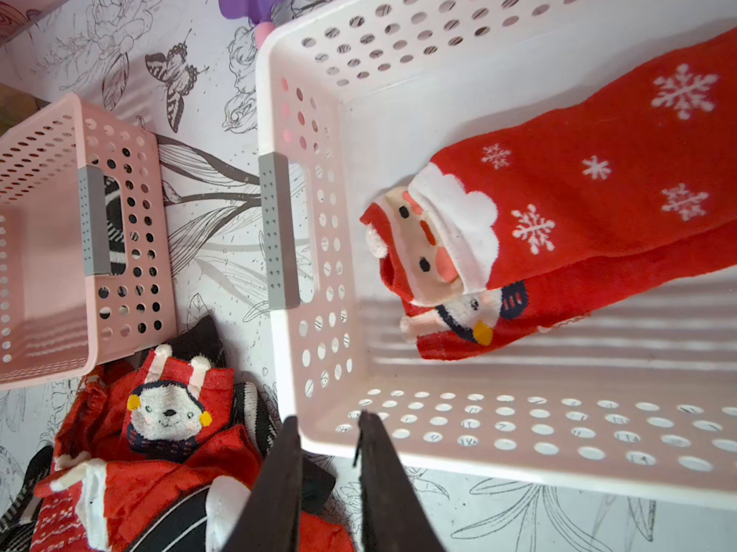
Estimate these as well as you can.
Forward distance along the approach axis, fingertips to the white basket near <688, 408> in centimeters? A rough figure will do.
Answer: 5
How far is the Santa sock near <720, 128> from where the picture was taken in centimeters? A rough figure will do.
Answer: 15
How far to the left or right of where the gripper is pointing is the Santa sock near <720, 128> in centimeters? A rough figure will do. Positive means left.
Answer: -16
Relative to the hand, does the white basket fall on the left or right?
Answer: right
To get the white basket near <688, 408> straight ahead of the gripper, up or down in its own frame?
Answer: down
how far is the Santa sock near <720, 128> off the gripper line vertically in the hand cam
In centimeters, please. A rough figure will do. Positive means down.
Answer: -6
